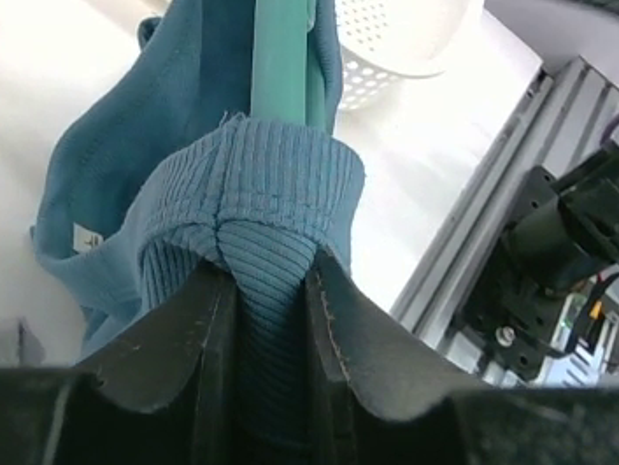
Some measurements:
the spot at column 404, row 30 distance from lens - 61.2 cm
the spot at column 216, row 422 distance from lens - 8.1 cm
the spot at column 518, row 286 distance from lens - 52.2 cm
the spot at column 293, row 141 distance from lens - 11.8 cm
